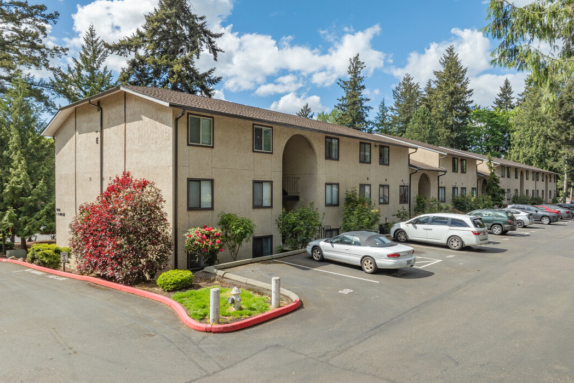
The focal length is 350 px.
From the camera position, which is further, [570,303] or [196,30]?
[196,30]

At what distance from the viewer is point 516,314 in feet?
29.4

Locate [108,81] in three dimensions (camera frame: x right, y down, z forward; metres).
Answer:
(-18.98, -11.66, 37.09)

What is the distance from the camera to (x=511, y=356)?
663 centimetres

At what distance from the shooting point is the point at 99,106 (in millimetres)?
18240

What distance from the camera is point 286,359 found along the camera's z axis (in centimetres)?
655

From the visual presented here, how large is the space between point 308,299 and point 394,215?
1739 centimetres

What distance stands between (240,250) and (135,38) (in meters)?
31.2

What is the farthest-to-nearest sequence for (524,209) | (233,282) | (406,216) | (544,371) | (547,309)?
(524,209) > (406,216) > (233,282) > (547,309) > (544,371)

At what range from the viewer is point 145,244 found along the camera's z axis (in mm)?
12748

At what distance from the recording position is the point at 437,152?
3194cm

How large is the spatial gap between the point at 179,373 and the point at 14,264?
18.4 m

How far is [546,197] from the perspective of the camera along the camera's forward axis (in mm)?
58414

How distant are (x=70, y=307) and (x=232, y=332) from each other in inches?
206

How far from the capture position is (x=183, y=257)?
14424 mm

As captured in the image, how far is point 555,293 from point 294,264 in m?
8.93

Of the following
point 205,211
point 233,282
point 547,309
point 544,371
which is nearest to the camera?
point 544,371

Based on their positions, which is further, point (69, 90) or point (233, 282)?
point (69, 90)

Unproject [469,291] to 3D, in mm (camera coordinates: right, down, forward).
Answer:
(5833, 3193, 11103)

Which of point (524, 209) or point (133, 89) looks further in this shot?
point (524, 209)

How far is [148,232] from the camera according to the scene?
12904 millimetres

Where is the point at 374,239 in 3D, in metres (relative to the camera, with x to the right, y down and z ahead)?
(3.45, 1.90, 13.71)

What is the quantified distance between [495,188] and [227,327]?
39015mm
